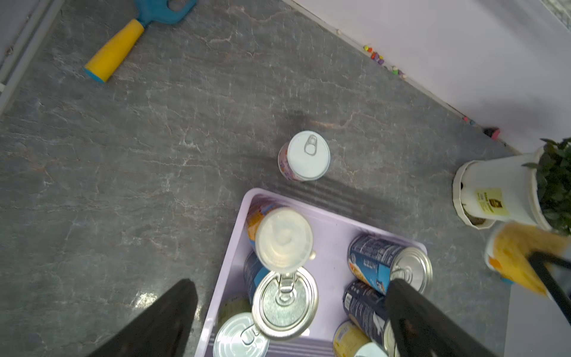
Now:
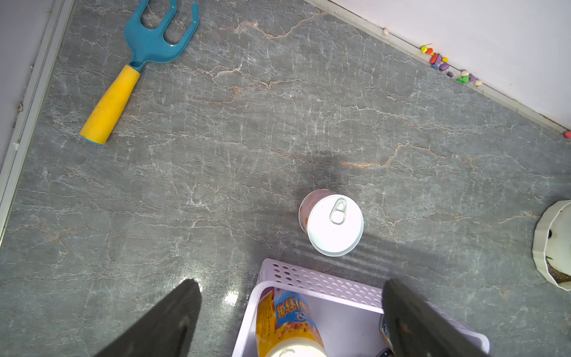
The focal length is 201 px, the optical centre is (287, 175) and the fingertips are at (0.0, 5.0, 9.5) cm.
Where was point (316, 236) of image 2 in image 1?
[294, 163]
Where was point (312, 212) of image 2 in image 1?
[290, 145]
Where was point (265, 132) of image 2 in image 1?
[250, 90]
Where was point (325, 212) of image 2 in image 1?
[300, 145]
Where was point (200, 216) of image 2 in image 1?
[191, 156]
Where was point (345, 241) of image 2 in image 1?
[317, 169]
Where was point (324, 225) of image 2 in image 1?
[300, 155]
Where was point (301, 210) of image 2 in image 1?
[279, 155]
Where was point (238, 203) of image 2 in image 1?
[226, 147]
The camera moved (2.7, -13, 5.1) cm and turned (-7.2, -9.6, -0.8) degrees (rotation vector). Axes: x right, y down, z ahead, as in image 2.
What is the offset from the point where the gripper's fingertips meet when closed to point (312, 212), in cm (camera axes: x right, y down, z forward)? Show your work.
Same point in image 1: (290, 145)
Lens distortion: small
With the camera's turn undone = (290, 145) rotated by (7.2, 9.6, 0.8) degrees = (325, 118)
Disparity in y = 118 − 212 = -94 px
Pixels from centre = 118 − 175 = -57 px
Depth = (focal length × move down − pixels from centre × move ahead) ÷ disparity = (201 × (-13) − (-57) × 5.1) ÷ (-94) = (-2613 − (-290.7)) ÷ (-94) = -2322.3 ÷ (-94) = 24.7 cm
Right of the camera ≈ 3.0 cm
Down from the camera ≈ 4.3 cm
From the fingertips = (right, down, depth) − fingertips = (3.0, 4.3, 24.7) − (0.0, 5.0, 9.5) = (3.0, -0.7, 15.2) cm
If I closed now, would that point be between the fingertips? no
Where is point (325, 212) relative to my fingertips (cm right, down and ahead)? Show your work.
Same point in image 1: (300, 145)
Lens distortion: small
With the camera's turn undone = (300, 145) rotated by (7.2, 9.6, 0.8) degrees = (336, 118)
Disparity in y = 118 − 212 = -94 px
Pixels from centre = 118 − 175 = -57 px
Depth = (focal length × move down − pixels from centre × move ahead) ÷ disparity = (201 × (-13) − (-57) × 5.1) ÷ (-94) = (-2613 − (-290.7)) ÷ (-94) = -2322.3 ÷ (-94) = 24.7 cm
Right of the camera ≈ 4.6 cm
Down from the camera ≈ 4.3 cm
From the fingertips = (right, down, depth) − fingertips = (4.6, 4.3, 24.7) − (0.0, 5.0, 9.5) = (4.6, -0.7, 15.2) cm
If I closed now, would that point be between the fingertips? no
